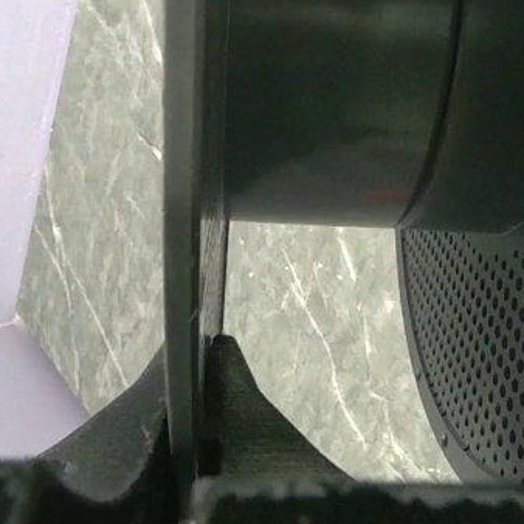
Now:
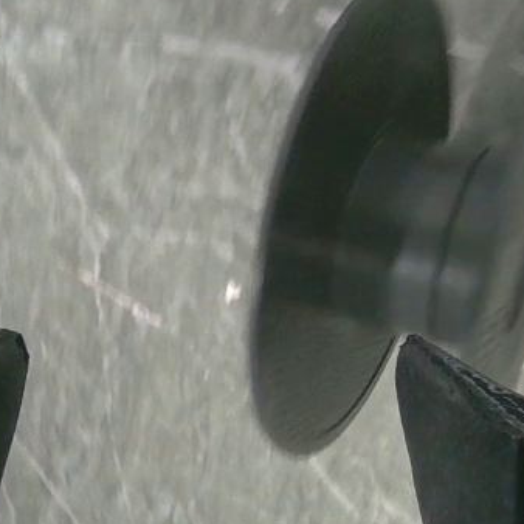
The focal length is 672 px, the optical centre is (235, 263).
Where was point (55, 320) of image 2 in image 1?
[128, 191]
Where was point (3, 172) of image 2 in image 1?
[100, 34]
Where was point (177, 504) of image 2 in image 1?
hidden
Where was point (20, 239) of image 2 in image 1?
[108, 105]
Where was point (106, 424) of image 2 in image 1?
[159, 300]
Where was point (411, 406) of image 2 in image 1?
on the gripper
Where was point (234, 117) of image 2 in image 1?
hidden
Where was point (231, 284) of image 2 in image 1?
hidden
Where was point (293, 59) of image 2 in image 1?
out of view
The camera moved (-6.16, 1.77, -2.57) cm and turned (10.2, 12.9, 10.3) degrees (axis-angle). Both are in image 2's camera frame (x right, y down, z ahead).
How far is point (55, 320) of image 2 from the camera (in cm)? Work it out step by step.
Match in image 1: (128, 191)
Lens distortion: small
Without the rotation = (128, 191) rotated by (-10.2, -12.9, -10.3) degrees = (-36, 346)
Parallax in x = -36 − 55 = -91 px
Pixels from centre = -36 − 235 = -271 px
Depth = (focal length × move right − pixels from centre × move ahead) ÷ parallax = (672 × (-6.16) − (-271) × (-2.57)) ÷ (-91) = (-4139.52 − 696.47) ÷ (-91) = -4835.99 ÷ (-91) = 53.1 cm
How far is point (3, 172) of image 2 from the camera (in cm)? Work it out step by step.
Match in image 1: (100, 34)
Lens distortion: small
Without the rotation = (100, 34) rotated by (-10.2, -12.9, -10.3) degrees = (-89, 191)
Parallax in x = -89 − 3 = -92 px
Pixels from centre = -89 − 235 = -324 px
Depth = (focal length × move right − pixels from centre × move ahead) ÷ parallax = (672 × (-6.16) − (-324) × (-2.57)) ÷ (-92) = (-4139.52 − 832.68) ÷ (-92) = -4972.2 ÷ (-92) = 54.0 cm
